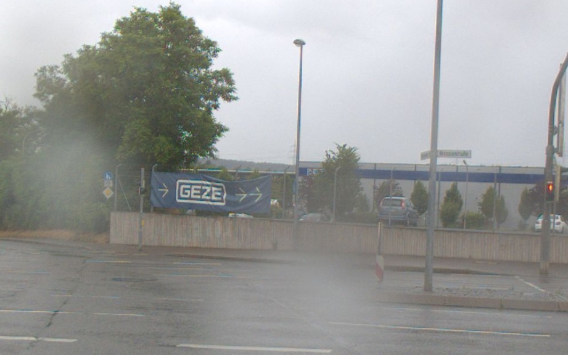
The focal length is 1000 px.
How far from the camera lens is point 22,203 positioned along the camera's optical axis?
72.4 metres

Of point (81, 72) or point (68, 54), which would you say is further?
point (68, 54)

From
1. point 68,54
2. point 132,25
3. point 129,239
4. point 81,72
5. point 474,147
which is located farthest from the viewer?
point 68,54

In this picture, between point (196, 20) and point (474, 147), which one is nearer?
point (474, 147)

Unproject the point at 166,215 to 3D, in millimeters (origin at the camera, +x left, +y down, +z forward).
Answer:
(5276, 1599, 44353)

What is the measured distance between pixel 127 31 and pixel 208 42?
413cm

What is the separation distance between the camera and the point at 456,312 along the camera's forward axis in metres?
16.7

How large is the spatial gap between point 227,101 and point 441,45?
3106 cm

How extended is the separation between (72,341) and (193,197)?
3190 centimetres

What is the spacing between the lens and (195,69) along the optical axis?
52.6m

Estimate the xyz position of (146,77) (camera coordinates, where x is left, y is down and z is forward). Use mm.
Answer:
(6512, -4501, 46898)

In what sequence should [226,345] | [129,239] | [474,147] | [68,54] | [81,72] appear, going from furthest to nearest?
[68,54] → [81,72] → [129,239] → [474,147] → [226,345]

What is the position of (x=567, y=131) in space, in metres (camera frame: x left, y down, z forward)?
(-9.14, -1.40, 33.04)

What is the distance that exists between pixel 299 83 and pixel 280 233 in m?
5.80

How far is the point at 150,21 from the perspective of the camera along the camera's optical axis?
48.9 metres

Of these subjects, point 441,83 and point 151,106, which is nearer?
point 441,83

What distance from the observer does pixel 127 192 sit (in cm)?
4942

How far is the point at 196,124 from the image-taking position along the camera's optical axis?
50.1 metres

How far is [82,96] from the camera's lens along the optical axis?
1982 inches

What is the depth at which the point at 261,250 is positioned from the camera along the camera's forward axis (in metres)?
40.6

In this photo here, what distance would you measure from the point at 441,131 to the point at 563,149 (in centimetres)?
1406

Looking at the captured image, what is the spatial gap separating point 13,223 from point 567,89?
2034 inches

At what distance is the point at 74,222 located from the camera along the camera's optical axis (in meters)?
59.1
